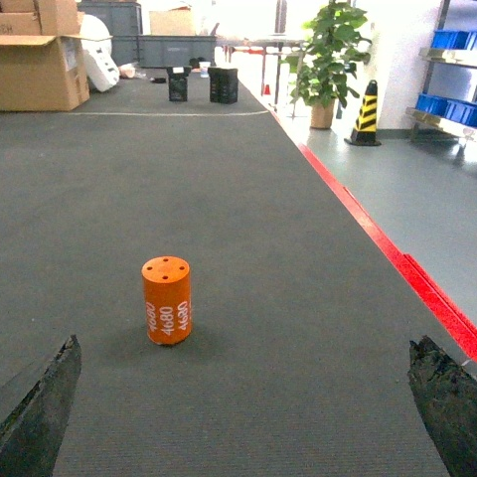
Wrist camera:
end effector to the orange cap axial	0.215 meters
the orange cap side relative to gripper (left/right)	left
